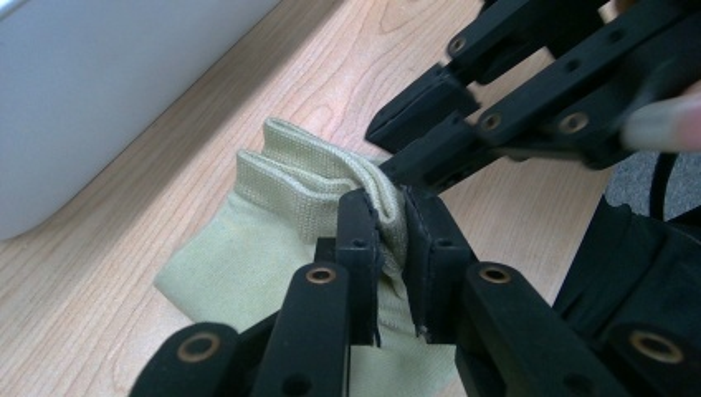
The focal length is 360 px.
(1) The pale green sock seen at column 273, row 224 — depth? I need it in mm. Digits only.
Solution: 114
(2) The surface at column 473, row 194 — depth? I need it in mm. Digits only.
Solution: 164
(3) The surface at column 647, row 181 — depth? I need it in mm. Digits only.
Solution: 809
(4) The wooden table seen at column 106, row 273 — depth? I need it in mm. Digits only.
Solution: 143
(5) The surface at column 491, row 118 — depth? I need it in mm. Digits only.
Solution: 106
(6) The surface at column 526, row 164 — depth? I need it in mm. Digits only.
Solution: 170
